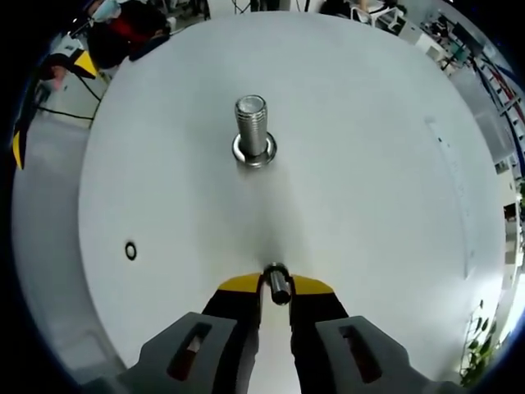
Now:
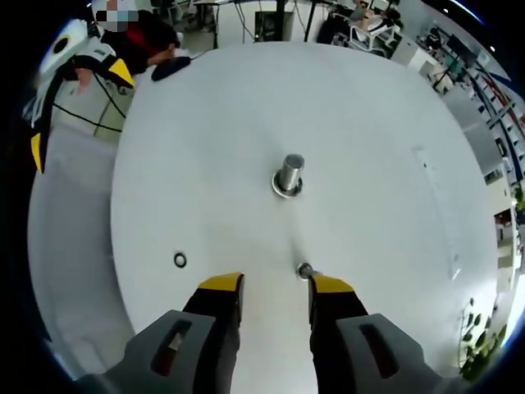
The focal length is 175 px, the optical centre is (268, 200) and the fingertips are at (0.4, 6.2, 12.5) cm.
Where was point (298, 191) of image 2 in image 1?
[271, 157]
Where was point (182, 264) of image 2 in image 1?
[132, 256]
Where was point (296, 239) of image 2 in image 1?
[269, 219]
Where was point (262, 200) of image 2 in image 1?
[225, 172]
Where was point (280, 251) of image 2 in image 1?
[248, 236]
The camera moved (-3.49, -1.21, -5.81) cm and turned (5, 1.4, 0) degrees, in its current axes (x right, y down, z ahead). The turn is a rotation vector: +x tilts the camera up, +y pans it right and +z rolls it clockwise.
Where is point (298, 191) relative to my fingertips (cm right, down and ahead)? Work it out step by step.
Match in image 1: (271, 157)
Lens distortion: small
With the camera's turn undone = (271, 157) rotated by (-5, -1.4, 0) degrees = (267, 173)
Shift in x = 267 - 298 = -31 px
Pixels from centre = 267 - 268 = -1 px
Depth = (focal length * move right - pixels from centre * move ahead) / shift = (175 * (-3.49) - (-1) * (-5.81)) / (-31) = (-610.75 - 5.81) / (-31) = -616.56 / (-31) = 19.9 cm
Right of the camera = (x - centre x) * depth / focal length = (298 - 268) * 19.9 / 175 = 3.4 cm
Down from the camera = (y - centre y) * depth / focal length = (191 - 200) * 19.9 / 175 = -1.0 cm
Offset = (right, down, depth) - fingertips = (3.4, -1.0, 19.9) - (0.4, 6.2, 12.5) = (3.0, -7.2, 7.4) cm
If I closed now, would that point be between the fingertips? no
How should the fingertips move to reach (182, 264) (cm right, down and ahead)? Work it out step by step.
Match in image 1: (132, 256)
Lens distortion: too large to triangulate
Depth ~ 18.2 cm
Right of the camera ~ -10.5 cm
Down from the camera ~ 7.8 cm
Offset = (right, down, depth) - fingertips = (-10.5, 7.8, 18.2) - (0.4, 6.2, 12.5) = (-10.9, 1.6, 5.7) cm
If I closed now, would that point be between the fingertips? no
